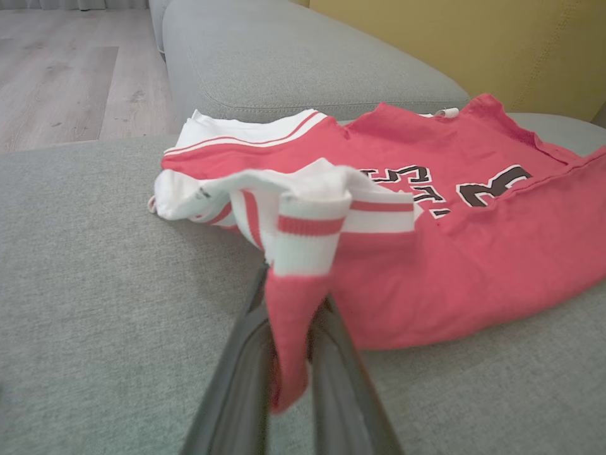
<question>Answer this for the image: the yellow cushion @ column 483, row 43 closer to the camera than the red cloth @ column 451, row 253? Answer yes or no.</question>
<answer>No</answer>
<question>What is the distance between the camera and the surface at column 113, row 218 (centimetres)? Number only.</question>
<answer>18.3</answer>
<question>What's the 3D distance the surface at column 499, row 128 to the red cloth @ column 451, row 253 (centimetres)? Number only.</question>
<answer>27.6</answer>
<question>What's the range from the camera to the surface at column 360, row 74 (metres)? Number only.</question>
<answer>0.565</answer>
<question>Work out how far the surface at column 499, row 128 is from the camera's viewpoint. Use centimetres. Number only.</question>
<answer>36.0</answer>
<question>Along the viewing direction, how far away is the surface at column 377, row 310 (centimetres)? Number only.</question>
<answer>12.6</answer>
